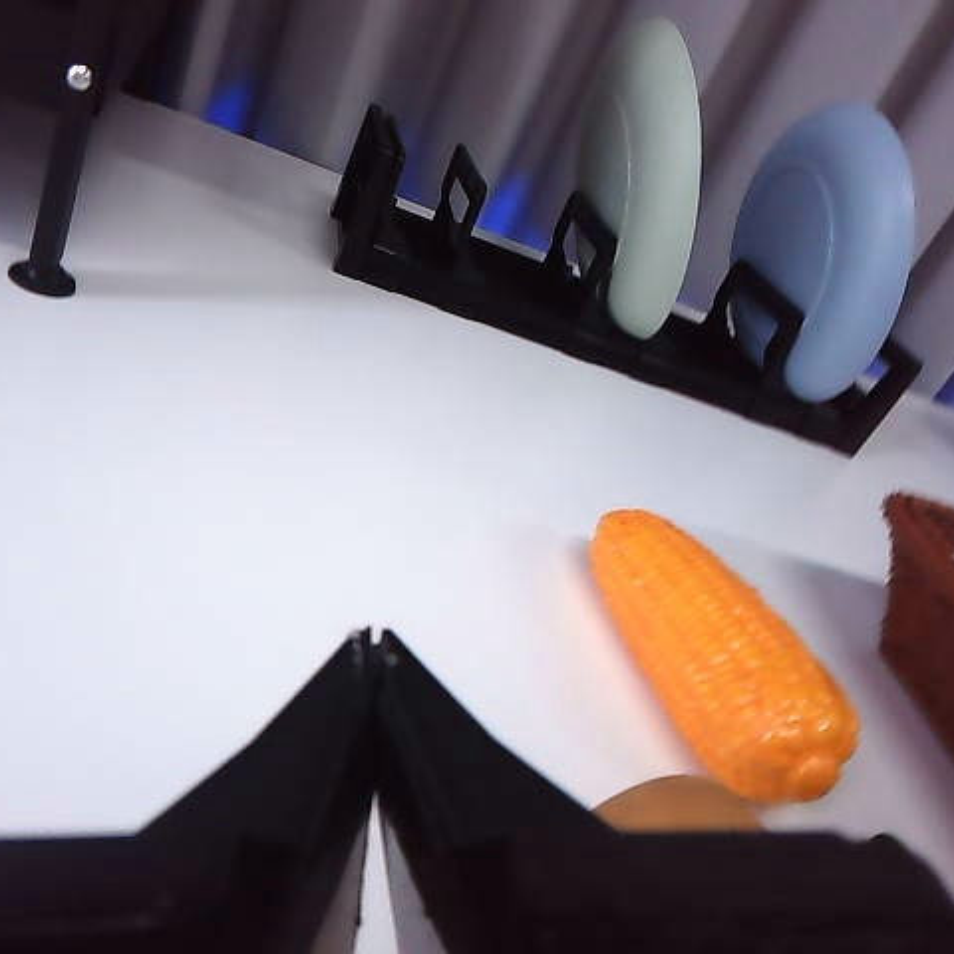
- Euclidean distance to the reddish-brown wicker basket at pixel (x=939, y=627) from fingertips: 0.347 meters
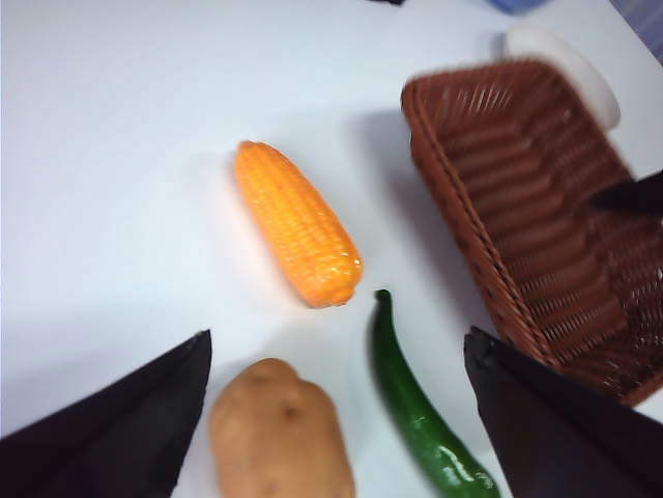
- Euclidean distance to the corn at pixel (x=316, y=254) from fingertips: 0.171 meters
